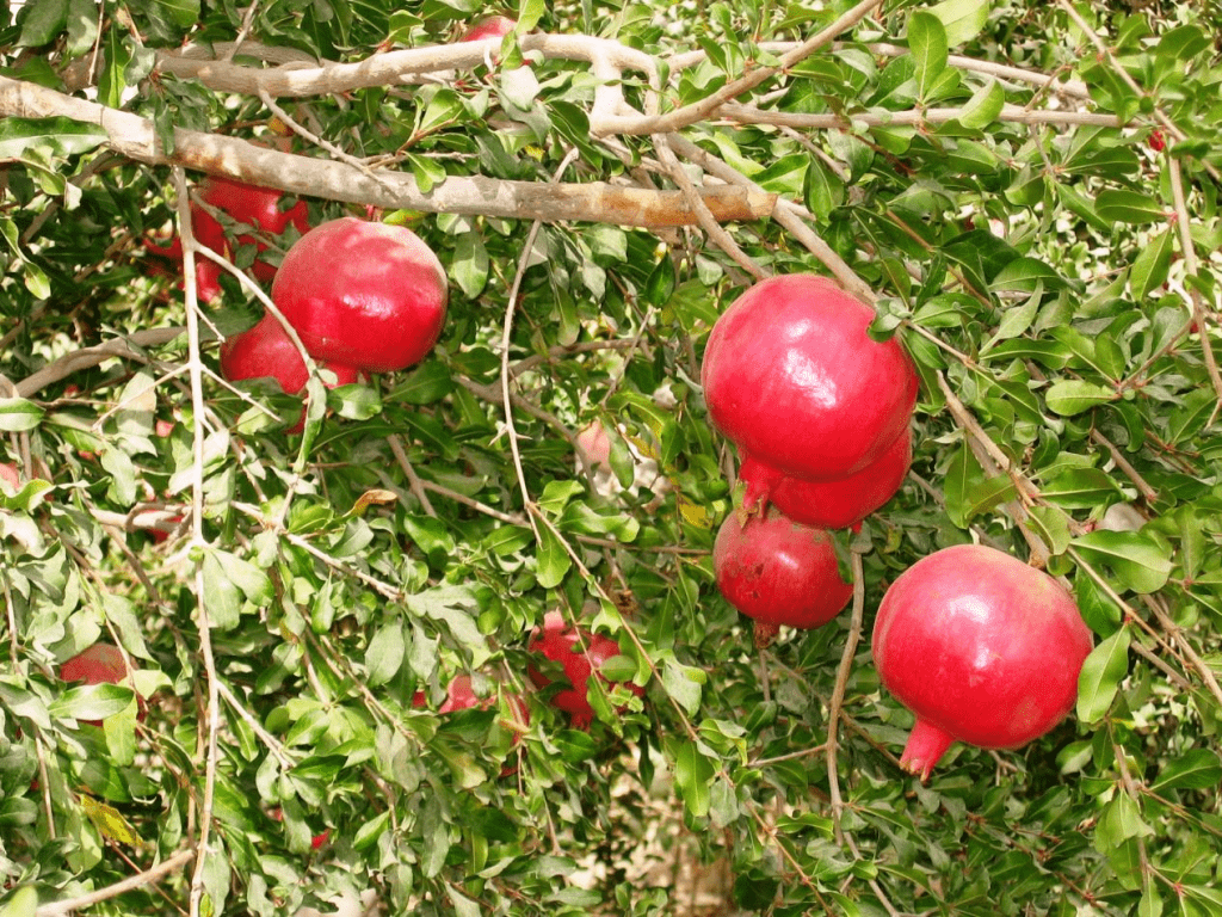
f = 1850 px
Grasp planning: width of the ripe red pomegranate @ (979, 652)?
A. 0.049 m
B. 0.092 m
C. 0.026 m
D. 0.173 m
B
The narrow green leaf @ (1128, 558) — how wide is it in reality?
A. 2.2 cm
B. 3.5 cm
A
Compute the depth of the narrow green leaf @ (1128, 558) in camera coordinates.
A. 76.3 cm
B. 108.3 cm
A
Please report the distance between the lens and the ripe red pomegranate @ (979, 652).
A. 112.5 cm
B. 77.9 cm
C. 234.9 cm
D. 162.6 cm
B
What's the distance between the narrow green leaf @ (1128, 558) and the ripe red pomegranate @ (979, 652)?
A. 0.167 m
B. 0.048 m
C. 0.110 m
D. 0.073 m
D
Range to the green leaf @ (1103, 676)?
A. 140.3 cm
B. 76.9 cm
B
